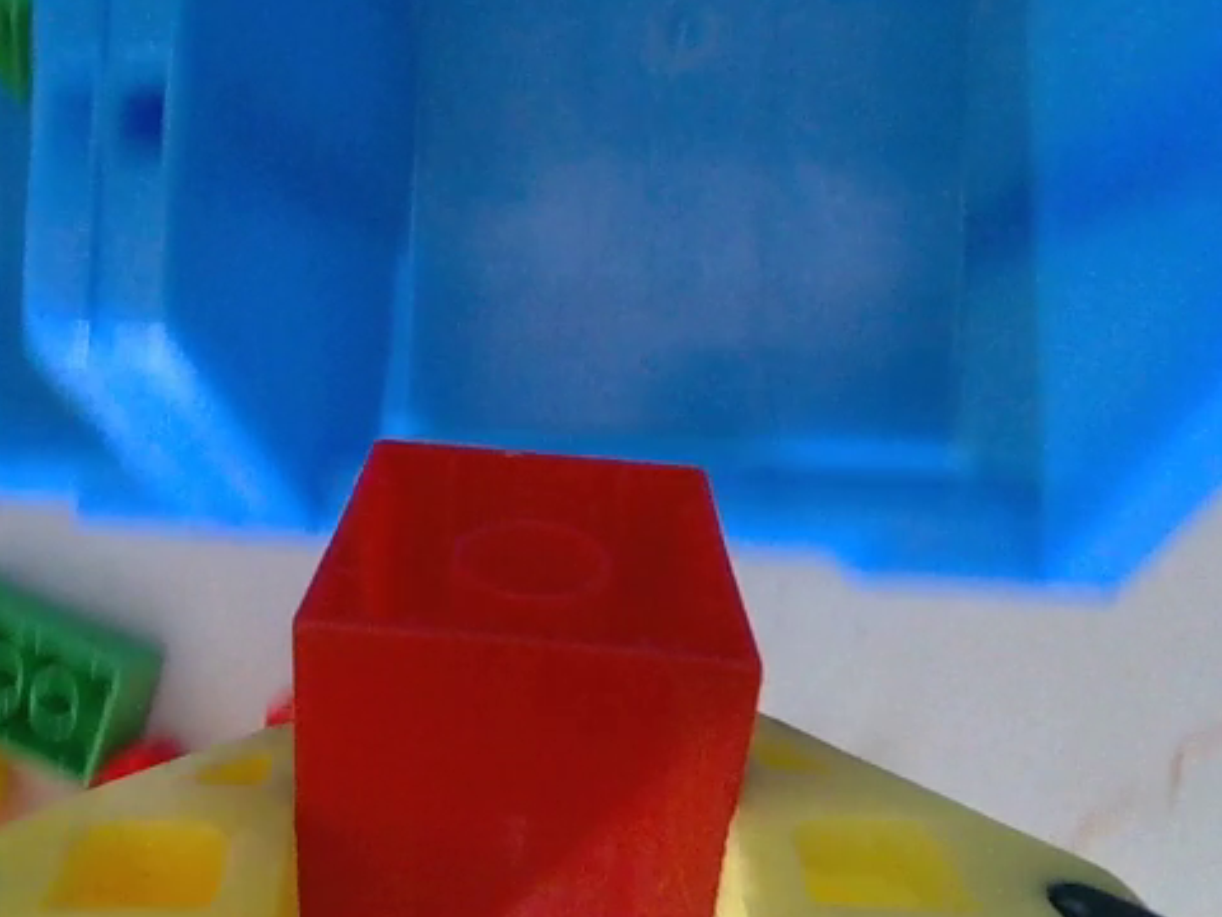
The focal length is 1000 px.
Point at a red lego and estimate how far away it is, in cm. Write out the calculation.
Location: (527, 666)
Endpoints: (298, 732), (750, 732)
Apparent size = 750 − 298 = 452 px
True size ≈ 3.0 cm
Distance from the camera = focal length × true size ÷ apparent size = 1000 × 3.0 ÷ 452 = 6.6 cm
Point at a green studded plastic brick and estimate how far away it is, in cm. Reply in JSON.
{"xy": [29, 674], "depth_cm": 24.4}
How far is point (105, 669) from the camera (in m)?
0.240
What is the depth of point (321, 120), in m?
0.185
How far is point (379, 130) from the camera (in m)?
0.216
